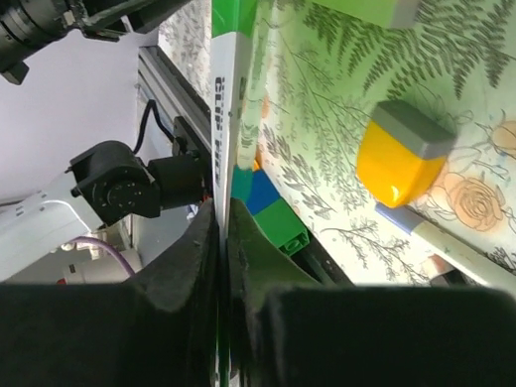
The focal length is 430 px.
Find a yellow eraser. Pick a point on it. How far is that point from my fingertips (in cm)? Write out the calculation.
Where the fingertips would meet: at (224, 206), depth ≈ 14.9 cm
Yellow eraser: at (407, 144), depth ≈ 22.4 cm
Ahead = object depth − fingertip depth = 22.4 − 14.9 = 7.5 cm
Right of the fingertips ≈ 9.6 cm
Down from the fingertips ≈ -2.3 cm
Straight-line distance = √(ahead² + right² + down²) = √(7.5² + 9.6² + (-2.3)²) = 12.4 cm
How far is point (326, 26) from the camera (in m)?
0.30
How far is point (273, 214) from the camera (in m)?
0.38
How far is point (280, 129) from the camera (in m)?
0.37
